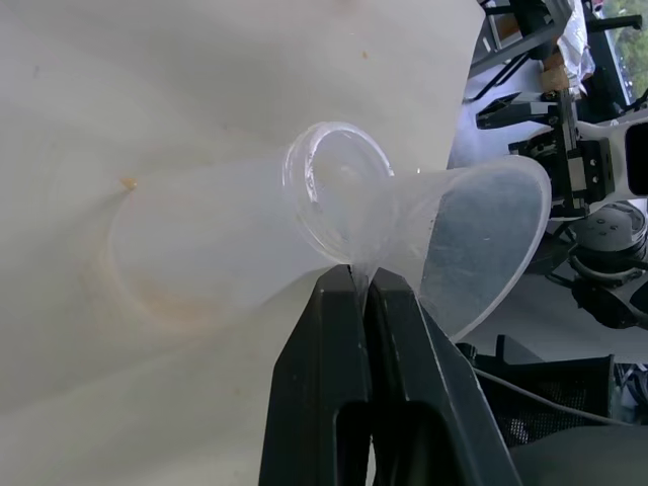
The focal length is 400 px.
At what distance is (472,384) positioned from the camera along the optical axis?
0.204 ft

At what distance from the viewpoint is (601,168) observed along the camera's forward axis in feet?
0.753

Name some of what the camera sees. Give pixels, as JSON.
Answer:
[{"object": "funnel", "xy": [485, 228]}]

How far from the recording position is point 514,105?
0.254m

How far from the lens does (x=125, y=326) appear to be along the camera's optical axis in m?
0.185

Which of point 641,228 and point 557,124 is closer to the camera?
point 557,124

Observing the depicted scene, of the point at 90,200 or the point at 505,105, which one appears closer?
the point at 90,200

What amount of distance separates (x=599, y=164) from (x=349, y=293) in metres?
0.226

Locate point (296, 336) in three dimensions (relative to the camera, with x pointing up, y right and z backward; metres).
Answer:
(-0.016, -0.005, -0.070)

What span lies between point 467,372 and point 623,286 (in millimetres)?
427

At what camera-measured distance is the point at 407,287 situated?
7.9 cm

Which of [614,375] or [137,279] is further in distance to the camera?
[614,375]

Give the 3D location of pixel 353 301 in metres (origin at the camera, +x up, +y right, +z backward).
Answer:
(-0.010, 0.006, -0.074)

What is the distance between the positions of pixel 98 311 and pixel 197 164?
0.299ft

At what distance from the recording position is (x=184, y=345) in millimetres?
200

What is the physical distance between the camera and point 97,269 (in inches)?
7.12

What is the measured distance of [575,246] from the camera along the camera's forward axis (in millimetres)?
381

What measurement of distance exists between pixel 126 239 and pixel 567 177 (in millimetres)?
246
